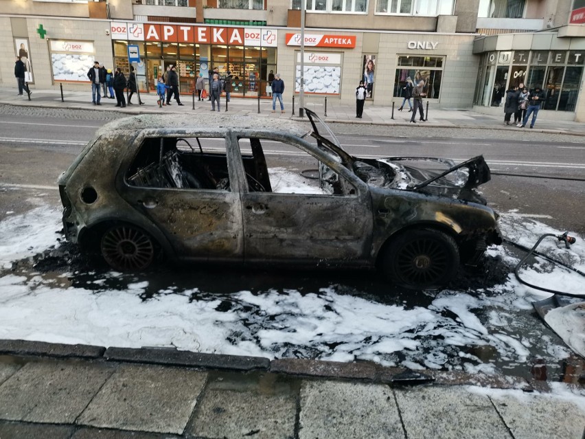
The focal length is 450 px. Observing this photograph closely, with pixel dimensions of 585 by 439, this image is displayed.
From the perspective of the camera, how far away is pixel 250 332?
12.5 feet

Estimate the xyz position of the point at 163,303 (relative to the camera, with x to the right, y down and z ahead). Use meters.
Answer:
(-1.20, 0.78, 4.20)

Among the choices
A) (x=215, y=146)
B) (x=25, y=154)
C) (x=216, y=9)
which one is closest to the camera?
(x=215, y=146)

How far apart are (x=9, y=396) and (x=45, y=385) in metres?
0.20

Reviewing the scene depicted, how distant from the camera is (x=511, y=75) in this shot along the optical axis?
82.2ft

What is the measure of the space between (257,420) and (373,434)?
0.71 metres

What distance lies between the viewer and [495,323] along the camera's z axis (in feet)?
13.5

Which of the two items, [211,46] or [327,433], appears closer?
[327,433]

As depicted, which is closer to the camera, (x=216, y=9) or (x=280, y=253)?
(x=280, y=253)

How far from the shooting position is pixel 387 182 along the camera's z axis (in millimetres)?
4793

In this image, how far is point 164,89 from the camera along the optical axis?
22.8 meters

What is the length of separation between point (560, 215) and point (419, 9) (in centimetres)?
2455

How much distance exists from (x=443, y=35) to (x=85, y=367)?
29.3 metres

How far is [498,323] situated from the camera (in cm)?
410

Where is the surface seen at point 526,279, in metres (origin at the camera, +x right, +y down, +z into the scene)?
(2.55, 0.66, 4.93)

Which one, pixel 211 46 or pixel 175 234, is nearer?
pixel 175 234

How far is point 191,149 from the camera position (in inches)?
230

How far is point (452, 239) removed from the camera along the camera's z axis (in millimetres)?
4504

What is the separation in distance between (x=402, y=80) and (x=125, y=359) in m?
28.4

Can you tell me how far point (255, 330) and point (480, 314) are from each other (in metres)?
2.11

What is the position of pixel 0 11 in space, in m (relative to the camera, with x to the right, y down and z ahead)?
(-18.28, -13.02, 28.33)

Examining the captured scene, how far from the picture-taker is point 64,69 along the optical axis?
1136 inches

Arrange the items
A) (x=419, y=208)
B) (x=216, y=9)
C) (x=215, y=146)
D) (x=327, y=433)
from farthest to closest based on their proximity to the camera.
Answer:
1. (x=216, y=9)
2. (x=215, y=146)
3. (x=419, y=208)
4. (x=327, y=433)
